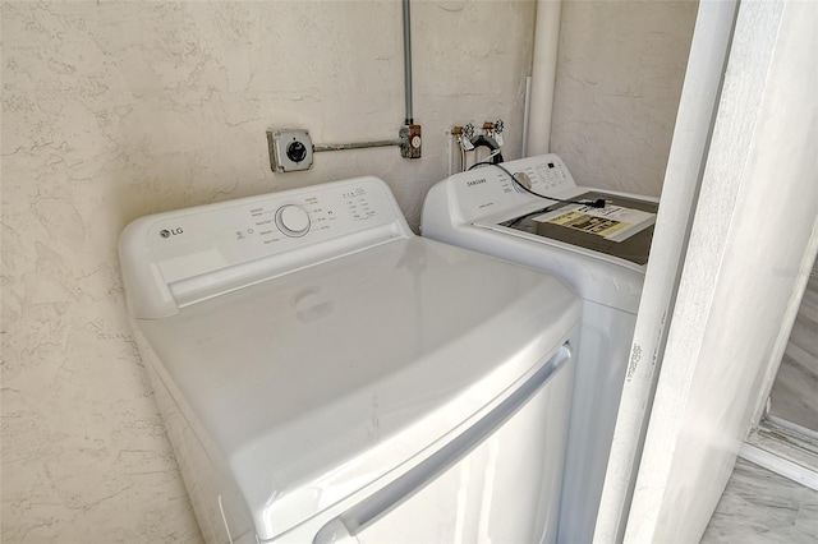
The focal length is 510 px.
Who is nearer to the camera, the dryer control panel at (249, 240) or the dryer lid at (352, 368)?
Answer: dryer lid
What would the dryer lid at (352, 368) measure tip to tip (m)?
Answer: 0.661
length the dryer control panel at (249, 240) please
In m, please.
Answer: 0.620
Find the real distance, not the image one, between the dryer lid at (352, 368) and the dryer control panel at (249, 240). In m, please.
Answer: 0.483
